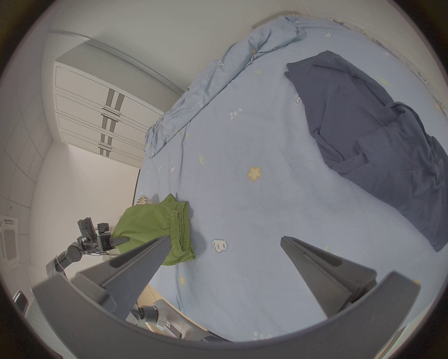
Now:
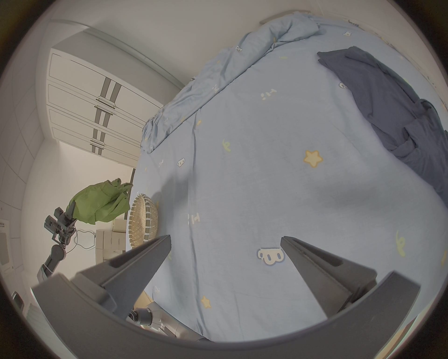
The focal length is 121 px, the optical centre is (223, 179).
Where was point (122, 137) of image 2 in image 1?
[128, 141]
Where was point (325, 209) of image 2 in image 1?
[256, 215]
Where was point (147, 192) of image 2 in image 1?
[148, 194]
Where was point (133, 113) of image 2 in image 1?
[137, 119]
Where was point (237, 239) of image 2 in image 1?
[201, 232]
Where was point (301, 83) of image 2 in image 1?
[262, 101]
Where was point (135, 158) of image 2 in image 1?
[141, 159]
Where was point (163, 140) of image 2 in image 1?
[161, 148]
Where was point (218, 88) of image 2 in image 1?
[203, 104]
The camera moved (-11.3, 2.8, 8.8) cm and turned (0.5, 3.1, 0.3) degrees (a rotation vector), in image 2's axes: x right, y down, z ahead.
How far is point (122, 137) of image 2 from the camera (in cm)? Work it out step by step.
Same point in image 1: (128, 141)
Lens distortion: too large to triangulate
Depth ≈ 129.7 cm
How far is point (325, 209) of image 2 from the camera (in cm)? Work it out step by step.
Same point in image 1: (256, 215)
Lens distortion: too large to triangulate
Depth ≈ 16.3 cm
